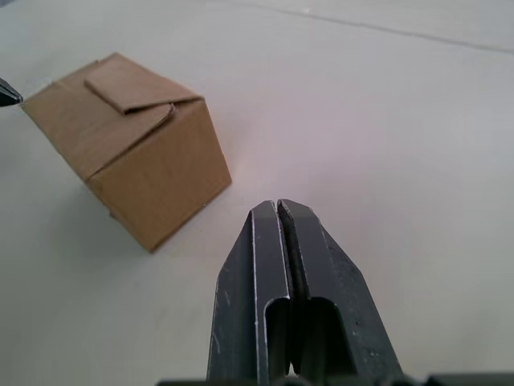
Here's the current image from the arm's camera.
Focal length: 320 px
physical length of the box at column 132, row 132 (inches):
4.9
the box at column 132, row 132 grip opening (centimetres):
6.8
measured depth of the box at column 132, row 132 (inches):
5.9
